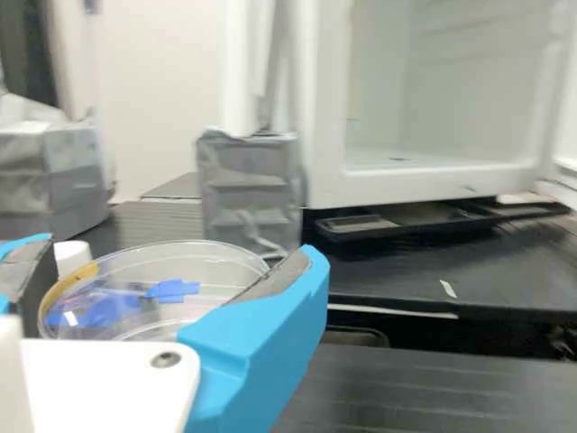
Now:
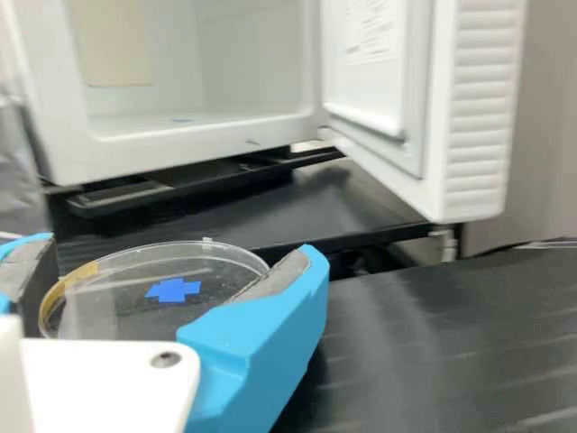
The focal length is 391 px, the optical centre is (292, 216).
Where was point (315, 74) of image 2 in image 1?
[548, 126]
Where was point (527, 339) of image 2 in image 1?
out of view
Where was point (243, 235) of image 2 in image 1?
[482, 287]
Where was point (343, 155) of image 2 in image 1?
[569, 214]
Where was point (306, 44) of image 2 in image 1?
[544, 96]
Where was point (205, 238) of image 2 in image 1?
[440, 281]
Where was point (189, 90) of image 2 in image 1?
[388, 127]
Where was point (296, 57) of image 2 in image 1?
[526, 107]
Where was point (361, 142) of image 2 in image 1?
out of view
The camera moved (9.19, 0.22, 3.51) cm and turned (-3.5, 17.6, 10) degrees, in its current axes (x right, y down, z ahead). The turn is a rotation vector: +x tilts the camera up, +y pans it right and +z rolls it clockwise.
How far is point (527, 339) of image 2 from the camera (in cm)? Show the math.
In image 1: out of view, so can't triangulate
Depth: about 16.5 cm
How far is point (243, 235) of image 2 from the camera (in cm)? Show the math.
In image 1: (482, 287)
Lens distortion: small
Corrected for the turn = (482, 287) rotated by (3.5, -17.6, -10) degrees = (355, 236)
Parallax in x = 355 - 243 = 112 px
Pixels from centre = 355 - 292 = 63 px
Depth = (focal length * move right - pixels from centre * move ahead) / parallax = (391 * 9.19 - 63 * 3.51) / 112 = (3593.29 - 221.13) / 112 = 3372.16 / 112 = 30.1 cm
